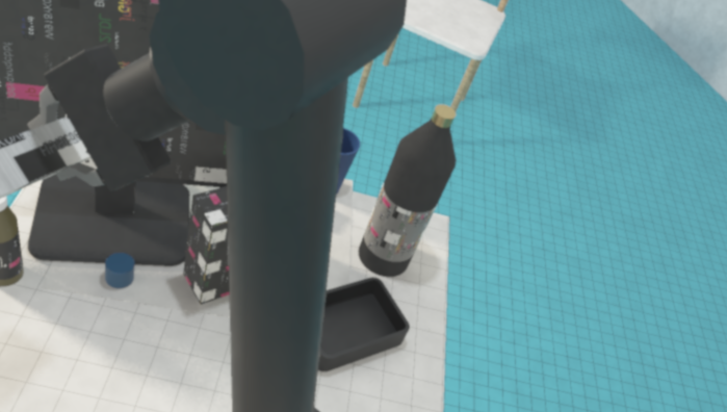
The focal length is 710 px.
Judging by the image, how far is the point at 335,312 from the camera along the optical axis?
3.527ft

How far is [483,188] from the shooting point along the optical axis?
2836 millimetres

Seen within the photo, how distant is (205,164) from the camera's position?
103.0 cm

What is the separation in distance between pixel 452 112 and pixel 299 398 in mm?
484

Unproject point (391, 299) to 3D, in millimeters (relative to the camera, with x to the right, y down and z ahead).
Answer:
(43, 141, 1078)

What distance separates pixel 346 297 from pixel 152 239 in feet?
0.997

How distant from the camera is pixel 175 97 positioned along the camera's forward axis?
0.557m

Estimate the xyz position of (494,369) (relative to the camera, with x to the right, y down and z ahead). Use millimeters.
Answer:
(413, 516, 2235)

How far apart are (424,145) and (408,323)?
267mm

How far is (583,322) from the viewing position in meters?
2.475

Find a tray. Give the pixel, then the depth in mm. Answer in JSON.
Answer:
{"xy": [359, 324], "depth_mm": 1072}

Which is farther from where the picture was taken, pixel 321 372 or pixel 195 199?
pixel 321 372

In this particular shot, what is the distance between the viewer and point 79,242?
3.405 feet

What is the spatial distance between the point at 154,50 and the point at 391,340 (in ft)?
2.027

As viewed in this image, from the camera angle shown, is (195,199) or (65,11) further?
(195,199)

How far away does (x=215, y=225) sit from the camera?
0.914m

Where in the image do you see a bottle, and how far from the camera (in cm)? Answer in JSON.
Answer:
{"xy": [409, 196], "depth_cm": 102.7}

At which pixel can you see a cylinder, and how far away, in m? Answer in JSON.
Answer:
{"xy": [120, 271], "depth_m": 0.992}

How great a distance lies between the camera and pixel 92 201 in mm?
1096

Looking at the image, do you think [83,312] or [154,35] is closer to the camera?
[154,35]
